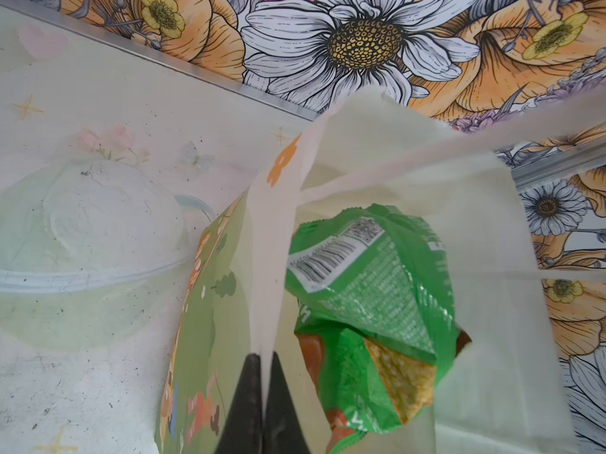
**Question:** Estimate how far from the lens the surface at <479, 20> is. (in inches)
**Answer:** 15.5

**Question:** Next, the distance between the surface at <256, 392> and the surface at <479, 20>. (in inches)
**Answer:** 19.7

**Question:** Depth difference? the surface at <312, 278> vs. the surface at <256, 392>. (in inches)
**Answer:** 1.1

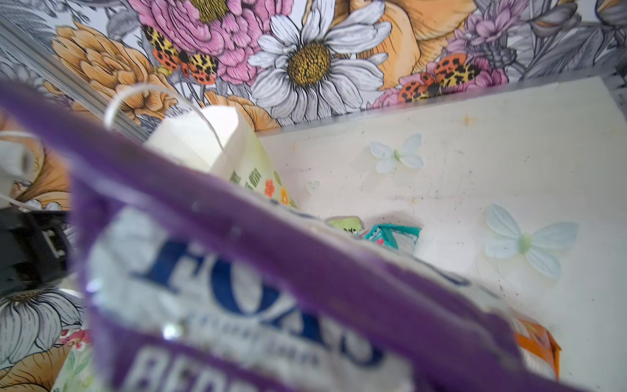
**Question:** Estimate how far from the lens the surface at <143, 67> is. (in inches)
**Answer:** 21.4

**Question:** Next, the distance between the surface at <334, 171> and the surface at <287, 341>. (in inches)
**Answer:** 17.5

